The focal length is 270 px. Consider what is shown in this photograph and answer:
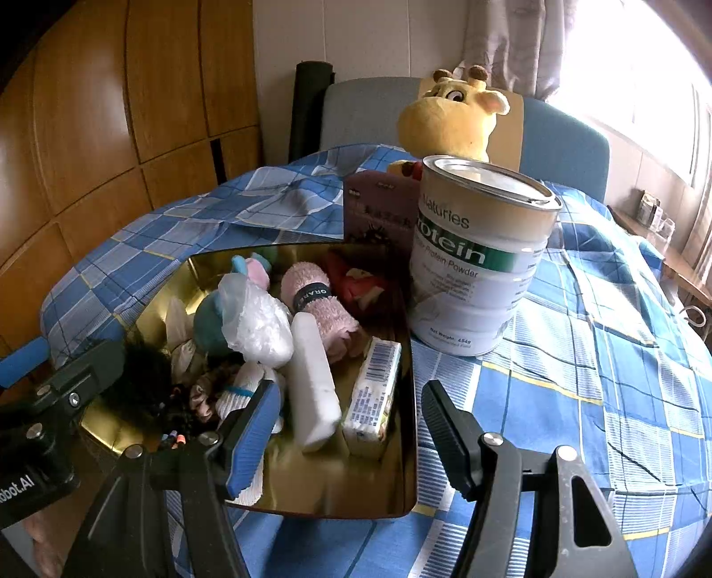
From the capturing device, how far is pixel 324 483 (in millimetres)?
168

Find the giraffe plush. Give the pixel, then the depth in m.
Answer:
(450, 118), 0.204 m

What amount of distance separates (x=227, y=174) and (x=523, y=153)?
124.3 cm

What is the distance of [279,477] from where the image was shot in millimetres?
170

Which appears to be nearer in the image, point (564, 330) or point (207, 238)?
point (564, 330)

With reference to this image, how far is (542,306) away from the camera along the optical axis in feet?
0.997

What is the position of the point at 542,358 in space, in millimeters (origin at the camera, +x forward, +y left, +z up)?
(241, -210, -52)

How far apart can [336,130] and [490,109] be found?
83.3cm

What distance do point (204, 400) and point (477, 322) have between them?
9.14 inches

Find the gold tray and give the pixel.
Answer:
(401, 498)

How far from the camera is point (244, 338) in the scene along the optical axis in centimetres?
16.5

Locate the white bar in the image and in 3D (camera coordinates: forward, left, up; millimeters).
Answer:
[314,383], at (170, 23, -46)

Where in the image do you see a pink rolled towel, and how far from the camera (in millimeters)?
[318, 307], 237 millimeters

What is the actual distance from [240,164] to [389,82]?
81.3cm

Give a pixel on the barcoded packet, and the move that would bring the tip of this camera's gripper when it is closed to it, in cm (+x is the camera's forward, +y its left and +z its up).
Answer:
[372,400], offset (3.1, -1.3, -1.9)

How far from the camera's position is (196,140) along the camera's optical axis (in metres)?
0.858

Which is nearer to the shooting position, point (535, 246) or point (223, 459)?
point (223, 459)

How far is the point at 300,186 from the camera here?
22.73 inches

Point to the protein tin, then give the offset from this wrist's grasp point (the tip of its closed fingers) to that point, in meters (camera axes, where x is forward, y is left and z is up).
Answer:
(483,262), offset (0.053, -0.097, 0.071)

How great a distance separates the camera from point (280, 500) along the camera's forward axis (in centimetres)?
15.6

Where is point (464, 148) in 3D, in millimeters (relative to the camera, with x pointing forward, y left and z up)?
(216, -112, 159)

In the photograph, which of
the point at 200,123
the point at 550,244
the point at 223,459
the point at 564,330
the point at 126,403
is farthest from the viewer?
the point at 200,123

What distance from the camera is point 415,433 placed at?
14.5cm
